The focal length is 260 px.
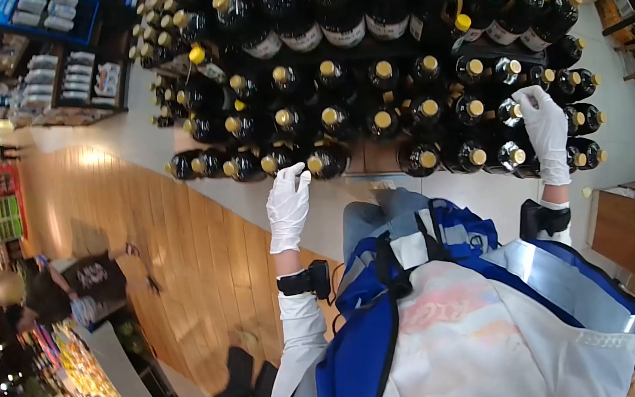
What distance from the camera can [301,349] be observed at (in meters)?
0.379

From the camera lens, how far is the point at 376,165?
861 mm

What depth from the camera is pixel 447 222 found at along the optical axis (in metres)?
0.466

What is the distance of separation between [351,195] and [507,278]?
121.8 centimetres

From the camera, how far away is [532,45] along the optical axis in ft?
1.492

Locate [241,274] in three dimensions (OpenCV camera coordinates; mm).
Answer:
(-543, 553, 1795)

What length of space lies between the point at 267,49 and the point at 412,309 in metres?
0.632

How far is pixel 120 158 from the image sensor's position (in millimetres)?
1913

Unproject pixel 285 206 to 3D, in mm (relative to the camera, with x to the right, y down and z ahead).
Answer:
(-56, 14, 465)

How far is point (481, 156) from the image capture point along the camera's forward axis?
1.628ft

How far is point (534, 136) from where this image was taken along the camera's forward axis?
28.2 centimetres

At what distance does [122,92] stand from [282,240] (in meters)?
2.363

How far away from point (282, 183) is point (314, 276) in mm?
176

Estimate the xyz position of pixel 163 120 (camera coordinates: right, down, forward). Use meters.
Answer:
(-0.546, -0.259, 0.784)

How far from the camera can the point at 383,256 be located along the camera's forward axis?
1.579 ft

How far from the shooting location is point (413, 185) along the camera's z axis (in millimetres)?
1420
